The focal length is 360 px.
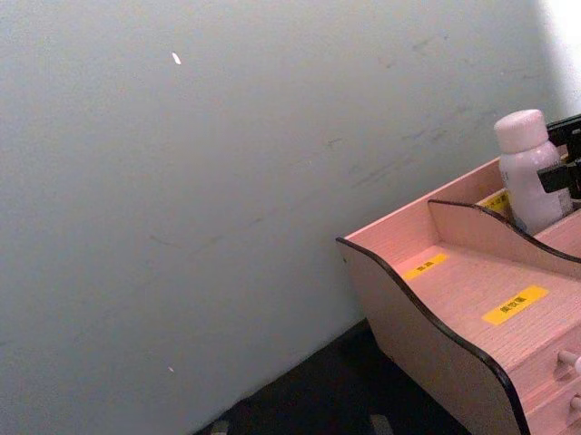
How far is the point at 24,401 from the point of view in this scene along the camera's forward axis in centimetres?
37.9

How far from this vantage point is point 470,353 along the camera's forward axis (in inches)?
9.74

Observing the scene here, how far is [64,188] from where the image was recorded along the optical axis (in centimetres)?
36.1

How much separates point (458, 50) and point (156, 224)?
468 millimetres

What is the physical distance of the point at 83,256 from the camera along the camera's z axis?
0.377m

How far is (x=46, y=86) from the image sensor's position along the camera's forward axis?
341 mm

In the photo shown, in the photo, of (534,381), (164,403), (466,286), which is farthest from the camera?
(164,403)

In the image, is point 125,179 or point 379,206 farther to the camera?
point 379,206

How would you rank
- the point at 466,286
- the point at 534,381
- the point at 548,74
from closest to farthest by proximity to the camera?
the point at 534,381 → the point at 466,286 → the point at 548,74

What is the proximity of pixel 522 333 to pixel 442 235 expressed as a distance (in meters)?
0.161

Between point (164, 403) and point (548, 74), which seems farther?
point (548, 74)

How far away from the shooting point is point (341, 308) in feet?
1.608

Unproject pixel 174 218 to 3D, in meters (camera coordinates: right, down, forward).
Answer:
(-0.132, 0.008, 0.403)

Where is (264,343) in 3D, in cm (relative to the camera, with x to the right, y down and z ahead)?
(-3.5, 16.9, 45.7)

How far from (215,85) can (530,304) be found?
37.2cm

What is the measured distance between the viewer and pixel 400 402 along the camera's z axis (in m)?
0.377

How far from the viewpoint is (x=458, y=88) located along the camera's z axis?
509mm

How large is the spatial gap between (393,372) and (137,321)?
30.0cm

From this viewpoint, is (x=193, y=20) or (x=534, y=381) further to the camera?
(x=193, y=20)

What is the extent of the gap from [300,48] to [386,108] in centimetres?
13.7

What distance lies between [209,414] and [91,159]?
0.336m

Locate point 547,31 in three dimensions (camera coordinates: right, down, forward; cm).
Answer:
(40.4, -28.6, 56.0)

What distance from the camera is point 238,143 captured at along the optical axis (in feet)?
1.355
